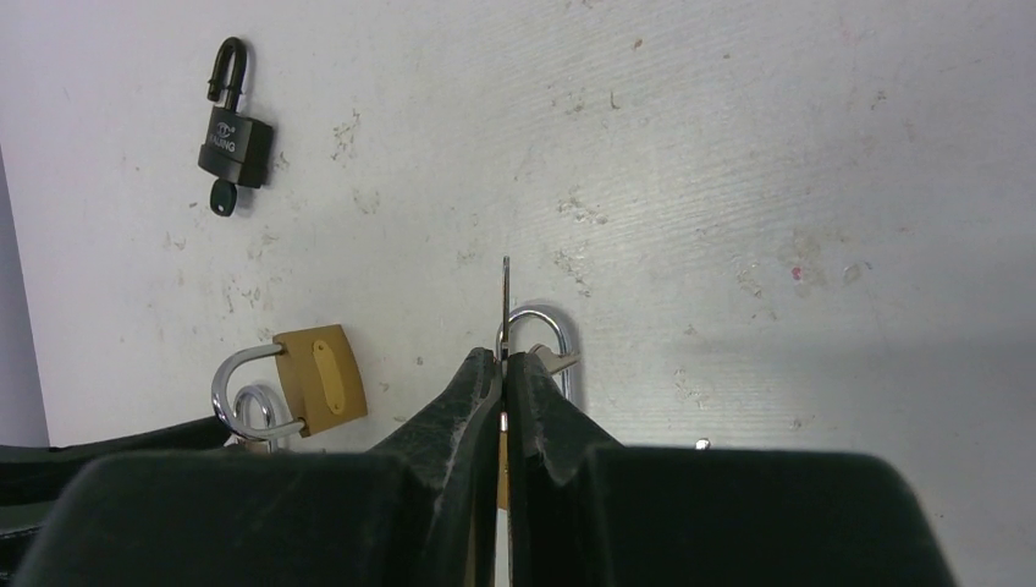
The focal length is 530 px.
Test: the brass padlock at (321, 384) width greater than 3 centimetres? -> Yes
